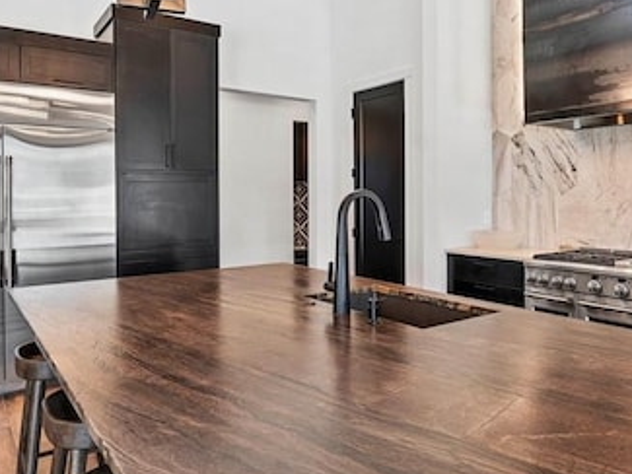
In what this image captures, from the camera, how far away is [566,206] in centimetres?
408

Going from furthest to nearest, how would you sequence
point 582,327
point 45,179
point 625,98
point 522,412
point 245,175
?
point 245,175 → point 45,179 → point 625,98 → point 582,327 → point 522,412

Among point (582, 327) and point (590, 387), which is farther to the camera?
point (582, 327)

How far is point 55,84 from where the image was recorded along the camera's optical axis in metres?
3.87

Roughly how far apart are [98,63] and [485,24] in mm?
2762

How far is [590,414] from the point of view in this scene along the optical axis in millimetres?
1012

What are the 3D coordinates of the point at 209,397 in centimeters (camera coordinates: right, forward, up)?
(-19, 116, -29)

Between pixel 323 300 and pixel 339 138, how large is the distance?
376cm

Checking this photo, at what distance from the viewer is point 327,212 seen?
5.78m

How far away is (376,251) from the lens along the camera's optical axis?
5.19 m

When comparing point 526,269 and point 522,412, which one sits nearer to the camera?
point 522,412

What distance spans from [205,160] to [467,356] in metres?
3.42

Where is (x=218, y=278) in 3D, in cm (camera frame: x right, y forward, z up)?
(-42, 271, -18)

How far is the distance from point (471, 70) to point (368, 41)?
4.08 feet

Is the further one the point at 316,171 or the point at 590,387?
the point at 316,171

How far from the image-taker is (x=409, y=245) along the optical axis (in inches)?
179

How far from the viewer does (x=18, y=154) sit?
3732 millimetres

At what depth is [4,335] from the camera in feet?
12.5

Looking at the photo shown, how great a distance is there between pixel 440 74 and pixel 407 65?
68 cm

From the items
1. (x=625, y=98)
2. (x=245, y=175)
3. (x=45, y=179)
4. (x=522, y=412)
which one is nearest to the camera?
(x=522, y=412)

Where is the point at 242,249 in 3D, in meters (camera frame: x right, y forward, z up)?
(-0.66, 5.63, -0.10)

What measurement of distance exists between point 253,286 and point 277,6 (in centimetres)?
376

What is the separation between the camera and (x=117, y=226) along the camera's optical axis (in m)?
4.12
